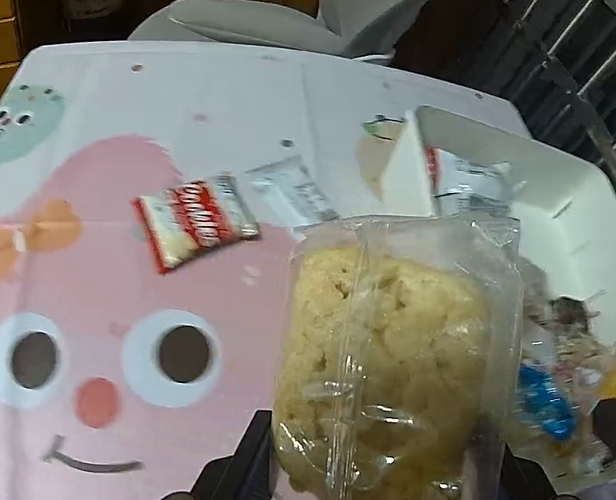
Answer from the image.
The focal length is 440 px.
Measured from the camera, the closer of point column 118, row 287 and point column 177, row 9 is point column 118, row 287.
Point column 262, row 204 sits fifteen inches from the camera.
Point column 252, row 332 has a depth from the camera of twelve inches.
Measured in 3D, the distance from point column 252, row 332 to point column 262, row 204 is five inches.
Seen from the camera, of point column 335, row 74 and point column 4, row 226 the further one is point column 335, row 74.
